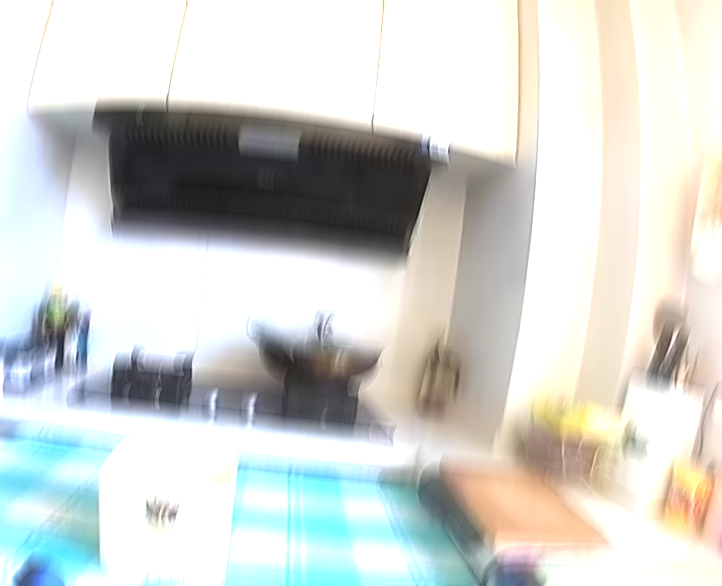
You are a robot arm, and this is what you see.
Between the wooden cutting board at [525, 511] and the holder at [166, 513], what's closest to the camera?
holder
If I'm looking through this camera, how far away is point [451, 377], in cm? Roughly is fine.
150
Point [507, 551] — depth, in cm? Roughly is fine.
61
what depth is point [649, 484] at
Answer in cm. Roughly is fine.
87
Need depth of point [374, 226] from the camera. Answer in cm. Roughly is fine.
151
